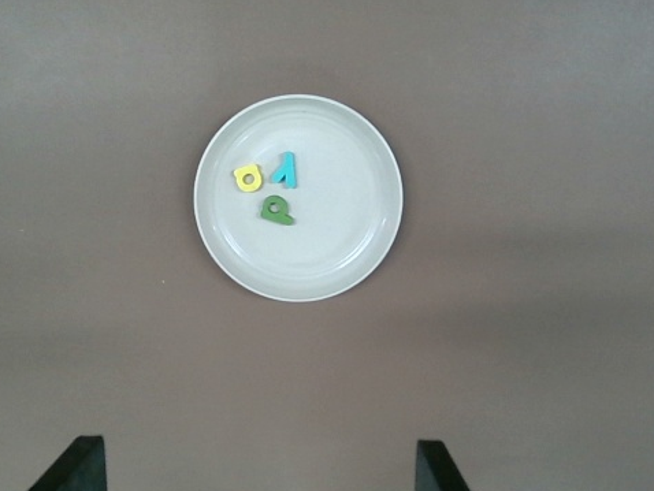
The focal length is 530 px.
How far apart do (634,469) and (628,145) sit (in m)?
0.363

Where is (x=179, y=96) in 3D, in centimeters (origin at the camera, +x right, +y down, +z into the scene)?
(-14.0, -14.2, 50.0)

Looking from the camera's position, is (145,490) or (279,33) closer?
(279,33)

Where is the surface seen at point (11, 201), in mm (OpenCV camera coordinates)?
(-317, -44, 515)

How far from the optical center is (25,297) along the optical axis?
53.8 centimetres

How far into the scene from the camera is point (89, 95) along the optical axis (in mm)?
497

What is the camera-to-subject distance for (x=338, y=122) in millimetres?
498

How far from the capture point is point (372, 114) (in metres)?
0.511

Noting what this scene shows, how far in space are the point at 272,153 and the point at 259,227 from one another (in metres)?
0.074

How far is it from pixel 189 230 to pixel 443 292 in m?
0.268

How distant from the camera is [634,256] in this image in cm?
55.1

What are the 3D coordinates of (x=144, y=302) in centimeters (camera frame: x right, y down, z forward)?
(-19.2, 6.0, 54.4)

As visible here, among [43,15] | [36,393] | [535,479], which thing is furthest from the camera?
[535,479]

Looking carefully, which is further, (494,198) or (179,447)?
(179,447)

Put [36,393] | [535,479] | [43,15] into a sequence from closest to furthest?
[43,15], [36,393], [535,479]

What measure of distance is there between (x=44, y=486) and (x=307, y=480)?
0.528 meters

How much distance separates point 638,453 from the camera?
0.600 m

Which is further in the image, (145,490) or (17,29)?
(145,490)

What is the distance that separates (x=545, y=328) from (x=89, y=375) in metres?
0.491

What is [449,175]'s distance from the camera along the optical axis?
0.527m

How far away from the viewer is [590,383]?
0.581m

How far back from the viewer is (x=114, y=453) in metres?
0.583

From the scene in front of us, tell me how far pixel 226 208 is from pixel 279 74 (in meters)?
0.137
